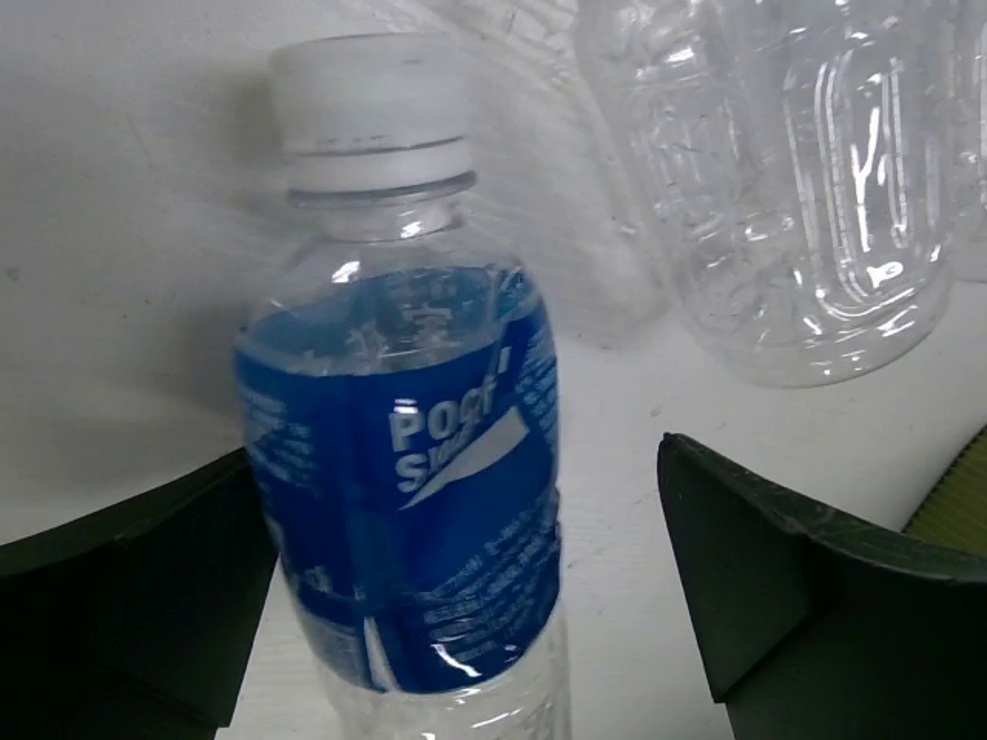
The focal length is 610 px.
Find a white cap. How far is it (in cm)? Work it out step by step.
Position in the image: (367, 107)
Endpoints: (280, 121), (464, 105)
Span in pixels = sqrt((464 - 280)**2 + (121 - 105)**2) = 185 px
Physical span ~ 3.9 cm
Depth = focal length * physical span / span in pixels = 610 * 3.9 / 185 = 12.9 cm
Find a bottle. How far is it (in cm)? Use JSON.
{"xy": [395, 358], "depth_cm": 9.0}
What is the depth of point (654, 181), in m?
0.16
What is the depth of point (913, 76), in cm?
17.7
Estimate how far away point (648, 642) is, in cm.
25.8
